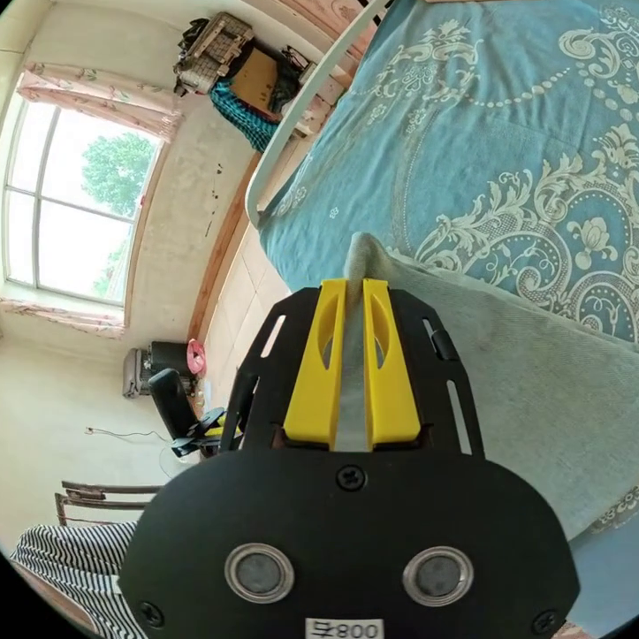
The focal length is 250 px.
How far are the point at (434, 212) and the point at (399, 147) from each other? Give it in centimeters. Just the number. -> 15.7
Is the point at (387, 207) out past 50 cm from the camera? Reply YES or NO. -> NO.
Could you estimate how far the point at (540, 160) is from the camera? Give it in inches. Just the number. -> 7.0
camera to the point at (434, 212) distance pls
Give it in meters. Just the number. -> 0.294
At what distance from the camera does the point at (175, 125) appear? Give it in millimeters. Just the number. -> 1656
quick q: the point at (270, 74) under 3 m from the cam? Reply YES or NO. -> YES.
